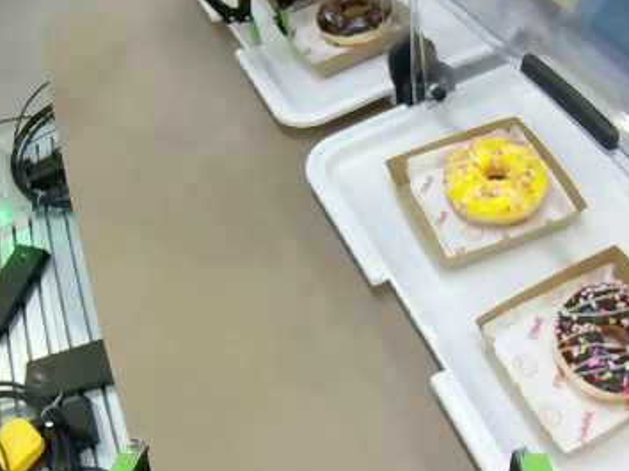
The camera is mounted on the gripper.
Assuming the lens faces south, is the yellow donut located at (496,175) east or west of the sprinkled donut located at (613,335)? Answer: East
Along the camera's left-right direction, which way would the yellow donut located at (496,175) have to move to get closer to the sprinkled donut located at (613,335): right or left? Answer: Right
